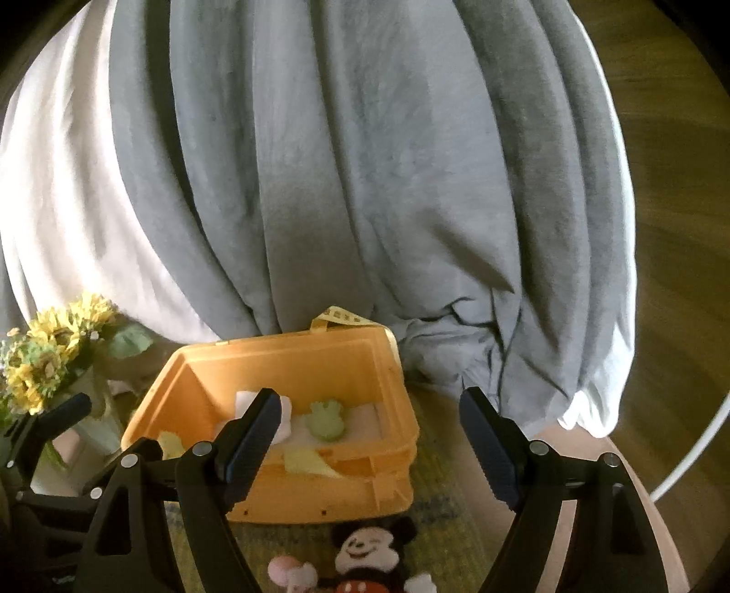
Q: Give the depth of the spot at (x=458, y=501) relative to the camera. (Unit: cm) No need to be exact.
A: about 26 centimetres
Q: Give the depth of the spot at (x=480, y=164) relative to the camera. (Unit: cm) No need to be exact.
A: about 23 centimetres
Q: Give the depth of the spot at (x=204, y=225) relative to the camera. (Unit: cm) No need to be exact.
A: about 30 centimetres
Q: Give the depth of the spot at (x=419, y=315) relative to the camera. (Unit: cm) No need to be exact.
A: about 44 centimetres
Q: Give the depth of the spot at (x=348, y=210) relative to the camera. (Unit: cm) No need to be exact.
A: about 33 centimetres
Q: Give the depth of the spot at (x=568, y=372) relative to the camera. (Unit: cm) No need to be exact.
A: about 26 centimetres
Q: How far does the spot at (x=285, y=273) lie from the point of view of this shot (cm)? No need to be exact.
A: about 34 centimetres
